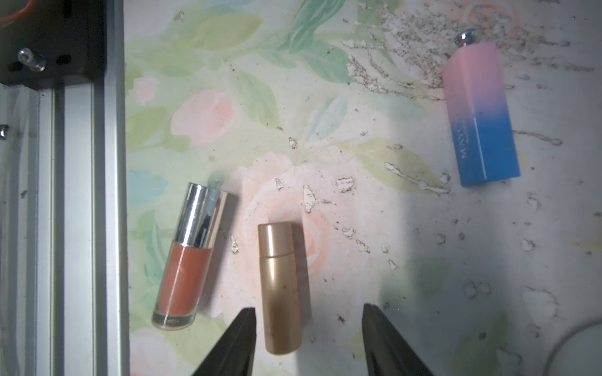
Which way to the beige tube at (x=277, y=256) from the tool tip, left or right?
left
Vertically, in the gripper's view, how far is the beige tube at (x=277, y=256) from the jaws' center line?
up: 10 millimeters
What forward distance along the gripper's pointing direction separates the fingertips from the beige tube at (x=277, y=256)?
24 millimeters
